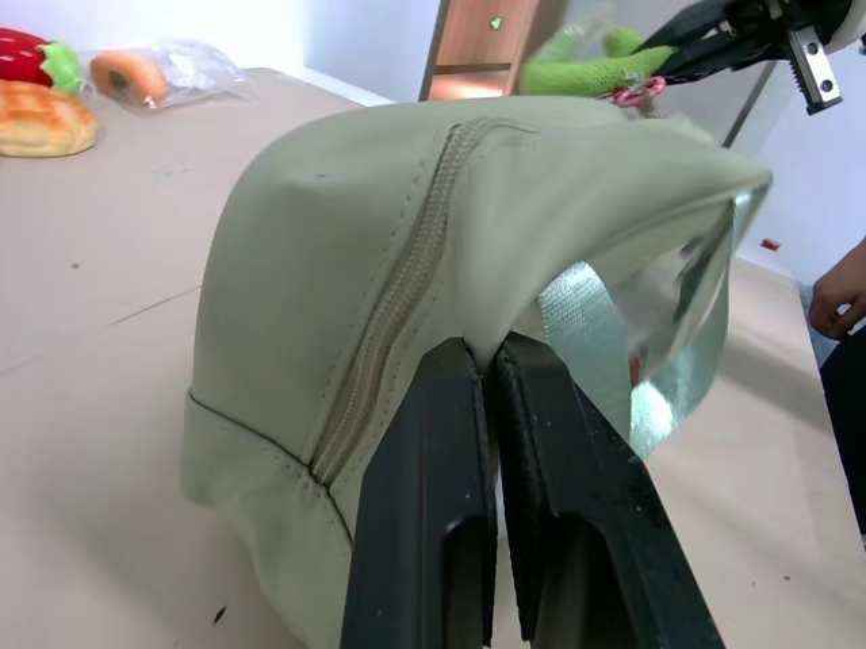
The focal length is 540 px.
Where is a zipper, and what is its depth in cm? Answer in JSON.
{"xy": [416, 267], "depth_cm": 11.0}
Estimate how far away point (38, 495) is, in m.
0.20
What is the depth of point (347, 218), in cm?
11.6
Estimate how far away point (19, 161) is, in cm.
39.2
